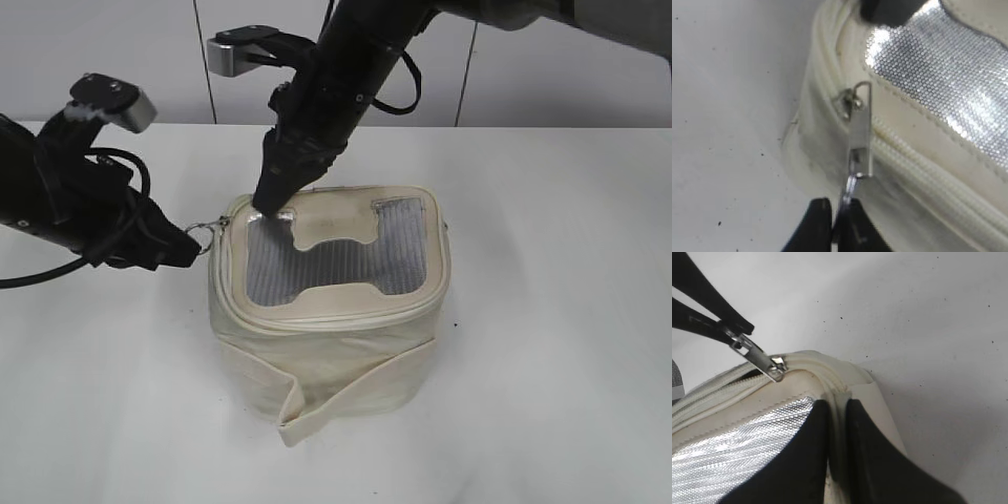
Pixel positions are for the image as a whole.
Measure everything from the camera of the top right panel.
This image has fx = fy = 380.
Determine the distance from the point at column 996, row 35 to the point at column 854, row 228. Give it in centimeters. Approx. 8.6 centimeters
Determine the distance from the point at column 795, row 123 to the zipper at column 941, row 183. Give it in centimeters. Approx. 14.2 centimeters
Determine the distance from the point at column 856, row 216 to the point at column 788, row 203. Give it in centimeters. Approx. 13.5 centimeters
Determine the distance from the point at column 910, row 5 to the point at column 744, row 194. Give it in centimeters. Approx. 15.4 centimeters
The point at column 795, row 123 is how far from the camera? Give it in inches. Approx. 9.5 inches
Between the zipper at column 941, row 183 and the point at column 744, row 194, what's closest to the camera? The zipper at column 941, row 183
